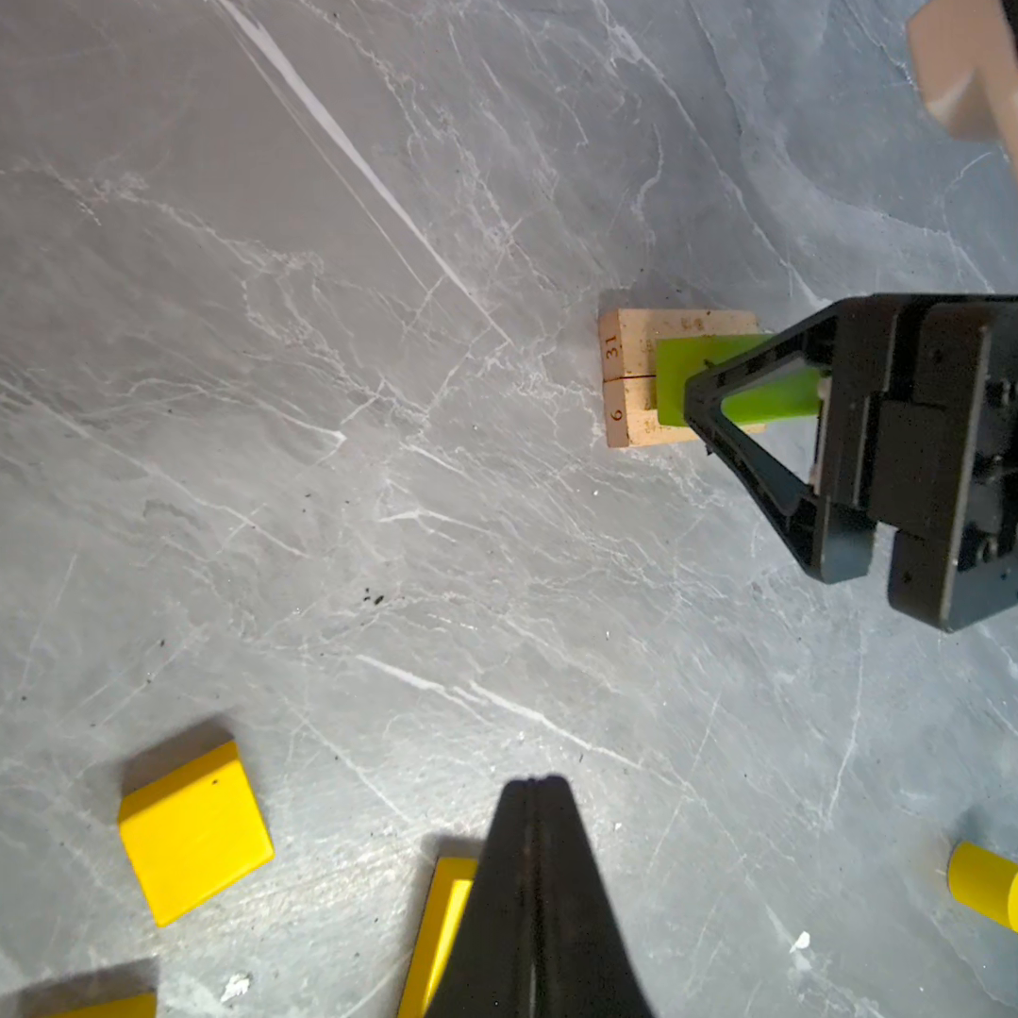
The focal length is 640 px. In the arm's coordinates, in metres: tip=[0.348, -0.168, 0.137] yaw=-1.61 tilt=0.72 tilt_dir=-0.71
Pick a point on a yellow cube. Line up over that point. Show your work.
Yellow cube: pixel (192, 826)
Where the gripper would land: (344, 653)
Offset right in the image ≈ -0.042 m
Offset up in the image ≈ -0.036 m
Image right, in the arm's axes = (cos(yaw), sin(yaw)) = (cos(-1.61), sin(-1.61)) = (-0.039, -0.999)
Image up, in the arm's axes = (-sin(yaw), cos(yaw)) = (0.999, -0.039)
Move = offset right × image right + offset up × image up = -0.042 × (-0.039, -0.999) + (-0.036) × (0.999, -0.039) = (-0.034, 0.043) m
New position = tip + move = (0.348, -0.168) + (-0.034, 0.043) = (0.314, -0.125) m
Length of the move = √((-0.034)² + 0.043²) = 0.055 m
Already lined up (within 0.02 m)? 0.055 ≥ 0.02, so no
